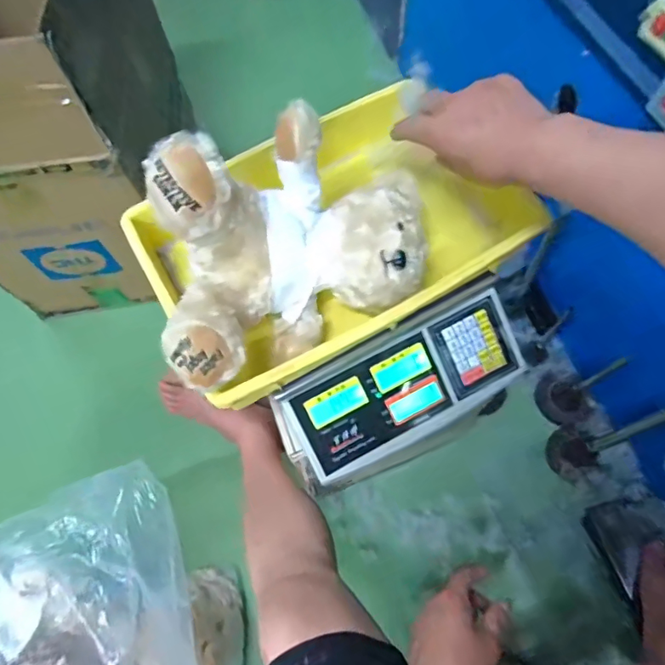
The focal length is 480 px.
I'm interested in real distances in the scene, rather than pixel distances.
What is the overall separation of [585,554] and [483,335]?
0.559m

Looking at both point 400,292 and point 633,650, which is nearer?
point 400,292

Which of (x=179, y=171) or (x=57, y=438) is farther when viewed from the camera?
(x=57, y=438)

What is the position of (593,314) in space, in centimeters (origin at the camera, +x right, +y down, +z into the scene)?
(50.5, -3.5, 92.7)

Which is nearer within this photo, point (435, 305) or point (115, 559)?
point (435, 305)

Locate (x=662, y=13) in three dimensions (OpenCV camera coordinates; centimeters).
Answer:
(40.2, -38.8, 58.1)

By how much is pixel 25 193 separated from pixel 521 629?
1.069 m

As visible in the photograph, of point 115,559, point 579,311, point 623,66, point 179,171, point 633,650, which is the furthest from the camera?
point 579,311

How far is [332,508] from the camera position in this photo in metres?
0.912

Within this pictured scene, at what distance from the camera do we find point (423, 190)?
0.547 m

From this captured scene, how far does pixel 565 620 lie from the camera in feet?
2.611

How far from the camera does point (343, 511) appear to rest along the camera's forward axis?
90.6 centimetres

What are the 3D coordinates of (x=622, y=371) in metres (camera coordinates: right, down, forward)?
(0.541, 0.072, 0.893)

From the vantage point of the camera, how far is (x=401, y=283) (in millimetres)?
406

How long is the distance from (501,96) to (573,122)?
6.9 cm

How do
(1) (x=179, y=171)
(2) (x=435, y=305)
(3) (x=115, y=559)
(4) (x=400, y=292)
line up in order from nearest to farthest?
(1) (x=179, y=171), (4) (x=400, y=292), (2) (x=435, y=305), (3) (x=115, y=559)

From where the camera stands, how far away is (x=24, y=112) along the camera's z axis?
927mm

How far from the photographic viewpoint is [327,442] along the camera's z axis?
0.493 m

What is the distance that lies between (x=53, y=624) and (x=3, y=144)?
841 millimetres

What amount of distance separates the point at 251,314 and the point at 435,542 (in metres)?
0.600

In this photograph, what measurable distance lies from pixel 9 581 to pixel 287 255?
542 millimetres

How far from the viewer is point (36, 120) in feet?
3.107

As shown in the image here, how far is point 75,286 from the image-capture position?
98.4 centimetres
